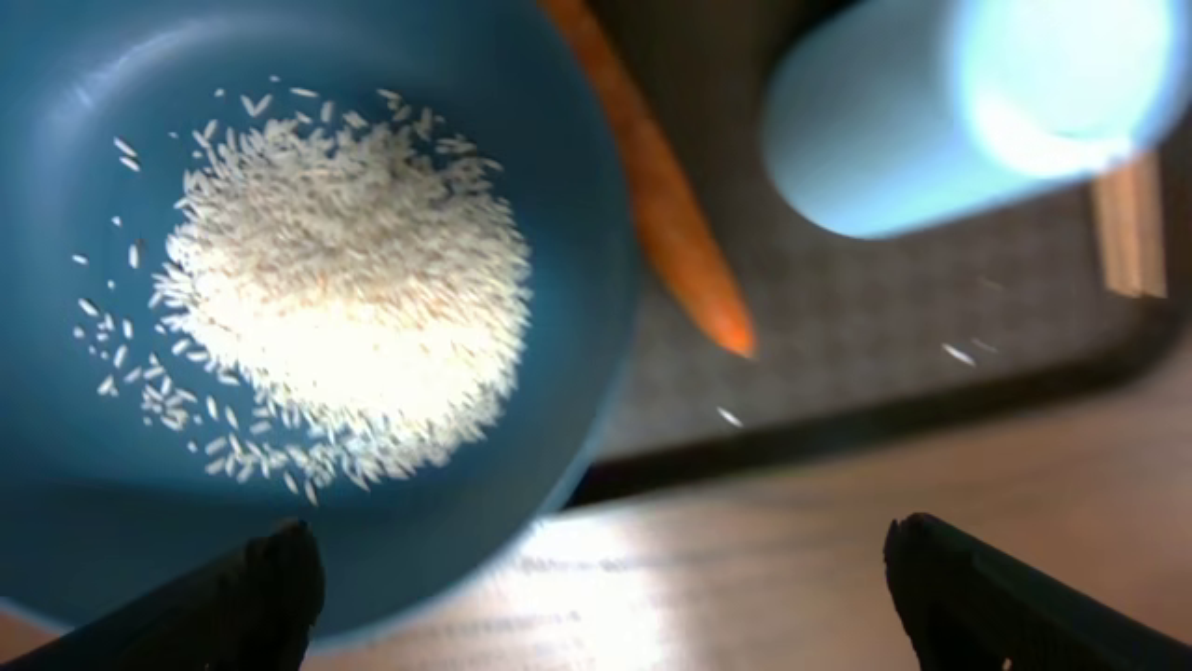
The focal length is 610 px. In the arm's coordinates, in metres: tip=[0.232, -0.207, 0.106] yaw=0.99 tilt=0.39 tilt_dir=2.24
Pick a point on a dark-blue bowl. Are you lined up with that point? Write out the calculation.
Dark-blue bowl: at (118, 515)
Going straight down, the gripper lands at: (564, 445)
Gap right in the picture ≈ -0.127 m
Gap up in the picture ≈ -0.025 m
Picture right, in the arm's axes = (cos(yaw), sin(yaw)) = (cos(0.99), sin(0.99)) = (0.549, 0.836)
Picture up, in the arm's axes = (-sin(yaw), cos(yaw)) = (-0.836, 0.549)
Move = gap right * picture right + gap up * picture up = -0.127 * (0.549, 0.836) + (-0.025) * (-0.836, 0.549) = (-0.049, -0.120) m
New position = tip + move = (0.232, -0.207) + (-0.049, -0.120) = (0.183, -0.327) m
Distance to move = sqrt((-0.049)^2 + (-0.120)^2) = 0.130 m
Lined up (within 0.02 m)? 0.130 >= 0.02, so no
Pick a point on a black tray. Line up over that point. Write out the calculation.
Black tray: at (988, 282)
Going straight down, the gripper lands at: (564, 445)
Gap right in the picture ≈ 0.154 m
Gap up in the picture ≈ 0.045 m
Picture right, in the arm's axes = (cos(yaw), sin(yaw)) = (cos(0.99), sin(0.99)) = (0.549, 0.836)
Picture up, in the arm's axes = (-sin(yaw), cos(yaw)) = (-0.836, 0.549)
Move = gap right * picture right + gap up * picture up = 0.154 * (0.549, 0.836) + 0.045 * (-0.836, 0.549) = (0.047, 0.153) m
New position = tip + move = (0.232, -0.207) + (0.047, 0.153) = (0.279, -0.054) m
Distance to move = sqrt(0.047^2 + 0.153^2) = 0.160 m
Already lined up (within 0.02 m)? 0.160 >= 0.02, so no
